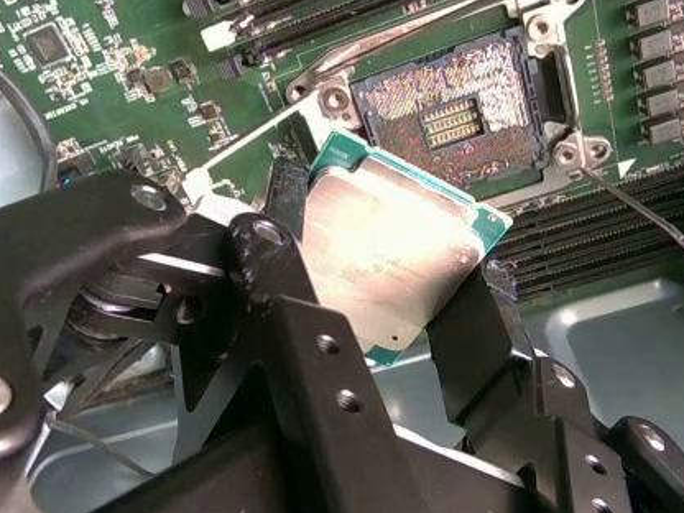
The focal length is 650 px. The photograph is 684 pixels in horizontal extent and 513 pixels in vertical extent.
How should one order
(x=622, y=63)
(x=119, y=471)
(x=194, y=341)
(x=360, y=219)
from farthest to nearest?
(x=119, y=471)
(x=622, y=63)
(x=360, y=219)
(x=194, y=341)

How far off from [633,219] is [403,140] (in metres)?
0.10

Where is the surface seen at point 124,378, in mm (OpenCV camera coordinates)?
(-107, 60, 315)

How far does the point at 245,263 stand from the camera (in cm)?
10.8

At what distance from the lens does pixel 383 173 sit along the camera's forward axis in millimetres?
136

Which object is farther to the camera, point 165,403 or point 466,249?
point 165,403

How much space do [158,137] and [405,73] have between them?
91 millimetres

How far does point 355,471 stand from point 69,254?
48 millimetres

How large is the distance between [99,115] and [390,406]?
155mm

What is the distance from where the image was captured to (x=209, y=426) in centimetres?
10.1

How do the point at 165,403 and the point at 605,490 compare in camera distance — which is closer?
the point at 605,490

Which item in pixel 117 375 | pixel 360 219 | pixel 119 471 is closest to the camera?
pixel 360 219

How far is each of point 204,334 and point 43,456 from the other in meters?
0.24

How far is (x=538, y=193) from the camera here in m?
0.24

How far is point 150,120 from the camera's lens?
23.3 cm

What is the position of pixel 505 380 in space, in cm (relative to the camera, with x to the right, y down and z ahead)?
(3.1, 2.4, 12.3)

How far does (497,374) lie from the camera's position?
124mm

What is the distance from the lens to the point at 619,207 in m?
0.25

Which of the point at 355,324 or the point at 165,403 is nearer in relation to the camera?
the point at 355,324

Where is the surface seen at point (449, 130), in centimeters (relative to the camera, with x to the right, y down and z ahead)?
(3.8, -4.4, 23.1)

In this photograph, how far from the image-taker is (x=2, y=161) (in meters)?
0.25

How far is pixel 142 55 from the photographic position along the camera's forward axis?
22.0 centimetres

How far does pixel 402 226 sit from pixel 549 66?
113 mm
